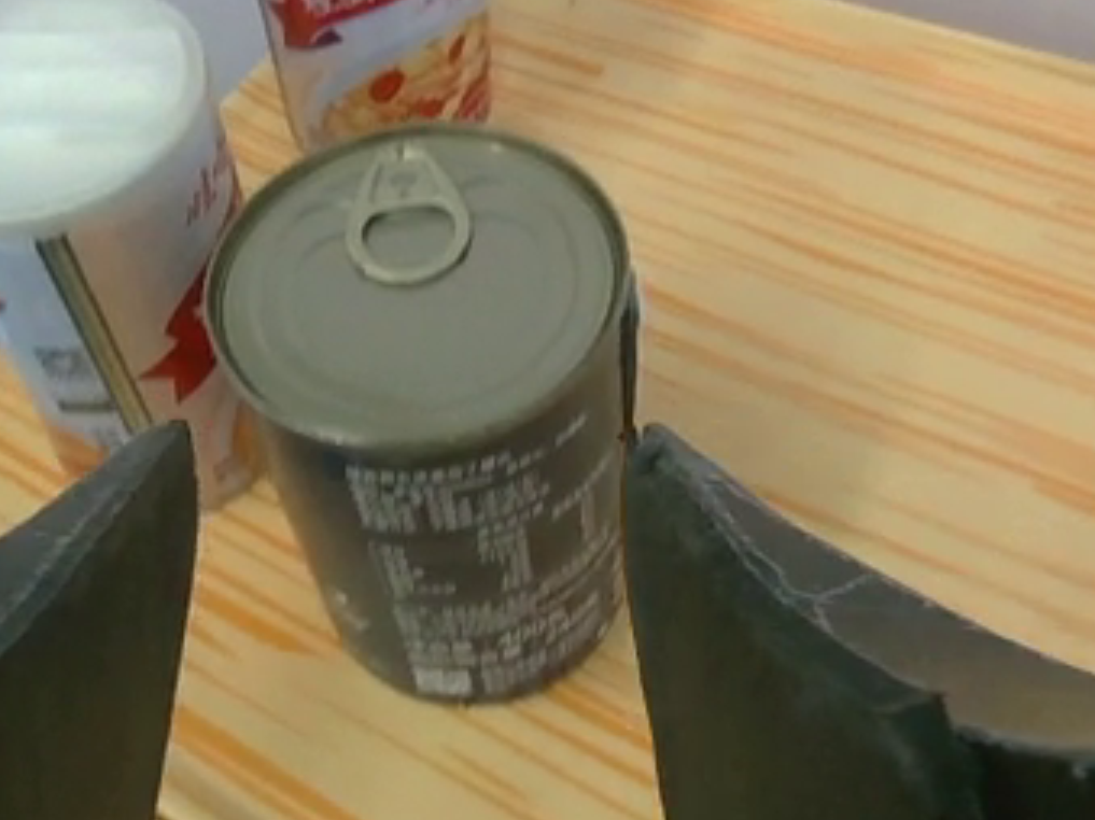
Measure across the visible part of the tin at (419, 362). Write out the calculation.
True size: about 12.1 cm
Edge pixels: (419, 127), (419, 695)
Apparent size = 695 - 127 = 568 px
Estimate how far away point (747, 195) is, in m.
0.355
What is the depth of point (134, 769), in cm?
11.4
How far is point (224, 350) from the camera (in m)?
0.217
